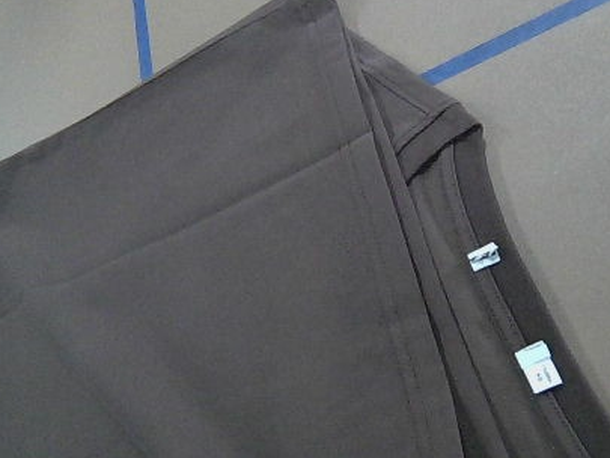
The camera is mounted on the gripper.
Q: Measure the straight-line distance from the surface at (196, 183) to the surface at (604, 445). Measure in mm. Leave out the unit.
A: 260
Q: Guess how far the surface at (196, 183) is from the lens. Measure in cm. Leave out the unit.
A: 41.3
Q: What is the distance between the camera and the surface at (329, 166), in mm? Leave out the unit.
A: 367
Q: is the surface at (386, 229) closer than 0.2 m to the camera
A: Nope
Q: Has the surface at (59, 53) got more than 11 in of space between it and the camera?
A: Yep
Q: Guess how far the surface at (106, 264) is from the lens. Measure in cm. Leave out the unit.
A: 42.8
